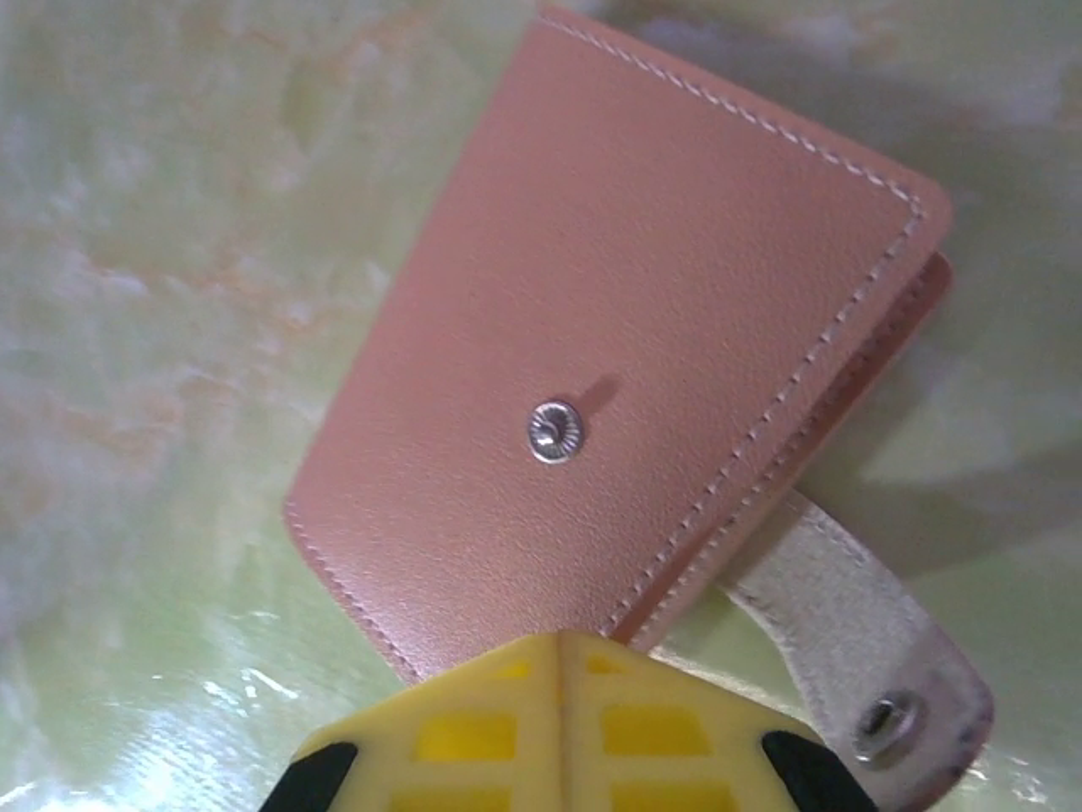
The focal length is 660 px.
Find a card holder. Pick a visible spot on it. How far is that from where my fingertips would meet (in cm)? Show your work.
Where the fingertips would meet: at (558, 665), depth: about 9.3 cm
Card holder: at (626, 339), depth: about 9.3 cm
Forward = object depth - fingertip depth = 9.3 - 9.3 = 0.0 cm
Right of the fingertips: about 1.0 cm
Down from the fingertips: about -4.6 cm
Straight-line distance = sqrt(forward^2 + right^2 + down^2) = sqrt(0.0^2 + 1.0^2 + (-4.6)^2) = 4.7 cm
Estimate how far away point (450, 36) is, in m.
0.130
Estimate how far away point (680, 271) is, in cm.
8.9
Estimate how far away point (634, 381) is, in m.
0.093
